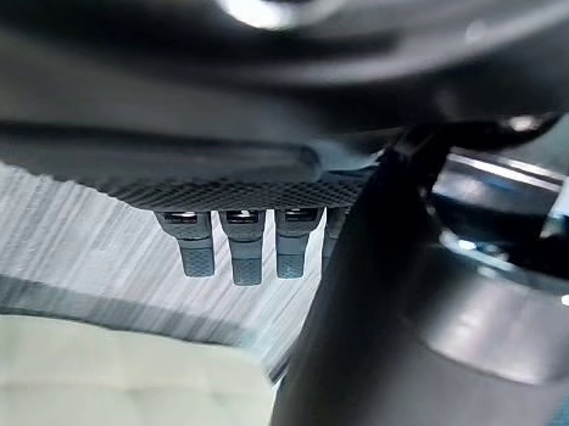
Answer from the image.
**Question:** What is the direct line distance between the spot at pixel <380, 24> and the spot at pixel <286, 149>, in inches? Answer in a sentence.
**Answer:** A string stretched from the spot at pixel <380, 24> to the spot at pixel <286, 149> would measure 0.9 inches.

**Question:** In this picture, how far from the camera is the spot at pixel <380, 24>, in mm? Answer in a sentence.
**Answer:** The camera is separated from the spot at pixel <380, 24> by 50 millimetres.

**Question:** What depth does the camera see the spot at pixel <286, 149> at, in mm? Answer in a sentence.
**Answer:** The distance from the camera to the spot at pixel <286, 149> is 64 millimetres.

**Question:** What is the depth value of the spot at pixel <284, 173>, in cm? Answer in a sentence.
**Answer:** The spot at pixel <284, 173> lies at roughly 7.2 centimetres from the camera.

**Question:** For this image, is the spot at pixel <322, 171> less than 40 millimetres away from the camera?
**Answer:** No

